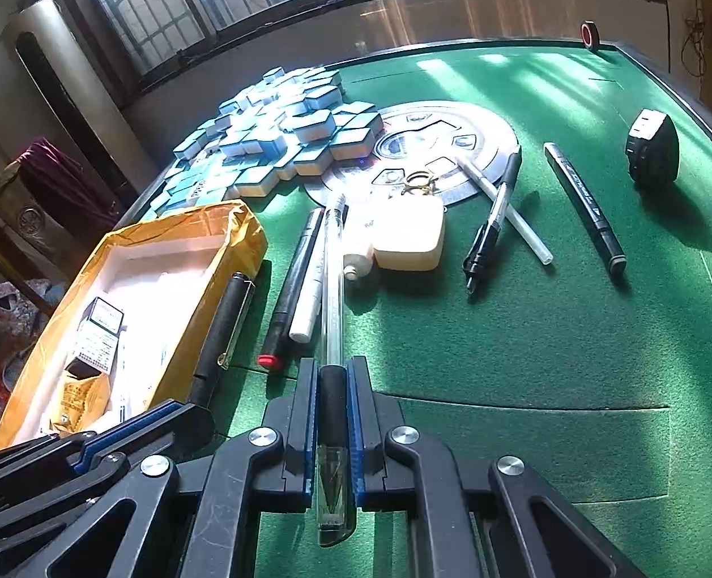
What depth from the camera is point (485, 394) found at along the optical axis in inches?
6.68

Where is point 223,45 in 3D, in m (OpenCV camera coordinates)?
(-0.575, -1.109, 1.202)

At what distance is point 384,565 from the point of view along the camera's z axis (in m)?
0.13

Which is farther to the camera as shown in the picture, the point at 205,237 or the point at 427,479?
the point at 205,237

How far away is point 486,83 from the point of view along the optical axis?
1.314 ft

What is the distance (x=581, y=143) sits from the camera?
27.1 cm

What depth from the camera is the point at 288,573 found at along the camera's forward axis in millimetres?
132

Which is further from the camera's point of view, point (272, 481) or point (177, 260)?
point (177, 260)

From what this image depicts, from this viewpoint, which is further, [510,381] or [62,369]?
[62,369]

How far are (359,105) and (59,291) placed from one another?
1.59 m

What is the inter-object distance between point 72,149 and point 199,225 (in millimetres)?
1659

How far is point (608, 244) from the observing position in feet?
0.60

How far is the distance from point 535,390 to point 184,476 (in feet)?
0.55

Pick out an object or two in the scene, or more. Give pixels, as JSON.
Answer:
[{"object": "clear pen", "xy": [334, 295]}]

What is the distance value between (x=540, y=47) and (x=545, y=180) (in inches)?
18.23

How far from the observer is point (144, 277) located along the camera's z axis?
1.030 ft

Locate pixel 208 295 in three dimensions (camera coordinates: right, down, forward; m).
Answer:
(-0.095, 0.004, 0.209)

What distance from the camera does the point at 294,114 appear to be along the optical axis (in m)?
0.43
